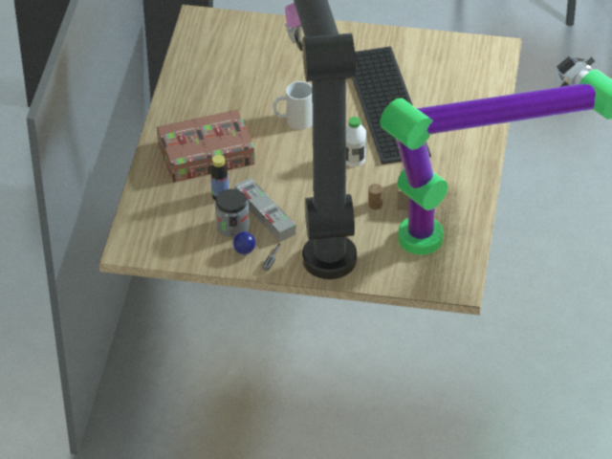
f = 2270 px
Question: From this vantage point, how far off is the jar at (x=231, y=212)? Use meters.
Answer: 5.54 metres.

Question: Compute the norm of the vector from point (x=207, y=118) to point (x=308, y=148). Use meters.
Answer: 0.27 metres.

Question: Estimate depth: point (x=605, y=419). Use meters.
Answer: 6.15 metres.

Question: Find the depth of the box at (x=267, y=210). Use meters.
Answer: 5.62 metres.

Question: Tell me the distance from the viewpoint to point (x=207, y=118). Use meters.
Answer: 5.82 metres.

